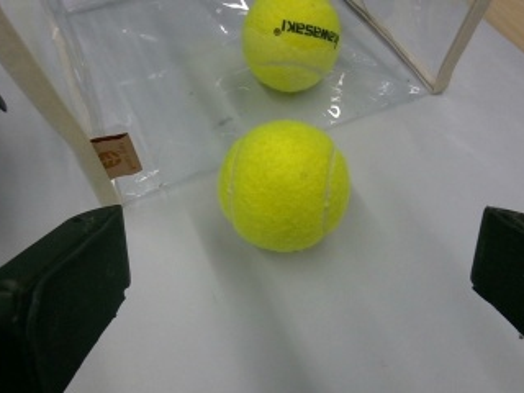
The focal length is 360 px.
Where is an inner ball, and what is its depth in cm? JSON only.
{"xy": [292, 40], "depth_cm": 21.0}
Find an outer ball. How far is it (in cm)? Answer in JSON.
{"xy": [284, 184], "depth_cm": 15.3}
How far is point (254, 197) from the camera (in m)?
0.16
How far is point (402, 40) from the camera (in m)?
0.29
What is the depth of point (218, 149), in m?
0.24
